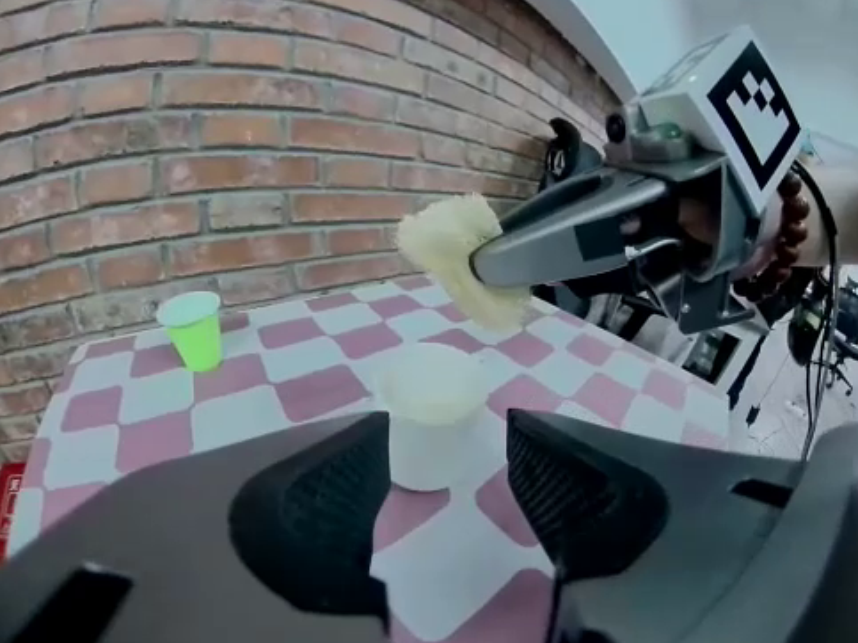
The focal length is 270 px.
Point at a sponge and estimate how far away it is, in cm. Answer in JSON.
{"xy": [459, 249], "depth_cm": 14.9}
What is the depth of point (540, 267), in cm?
13.0
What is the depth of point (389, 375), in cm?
18.8
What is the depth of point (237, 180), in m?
0.312
